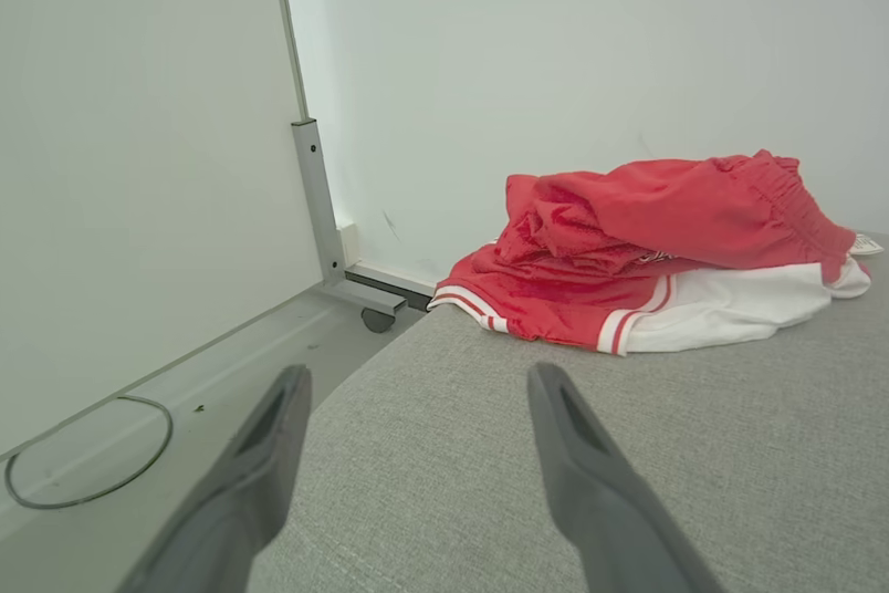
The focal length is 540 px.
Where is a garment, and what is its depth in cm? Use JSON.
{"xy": [655, 249], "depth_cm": 31.4}
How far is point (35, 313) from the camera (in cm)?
66.9
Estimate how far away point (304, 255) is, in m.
0.997
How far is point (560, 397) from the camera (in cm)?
9.9
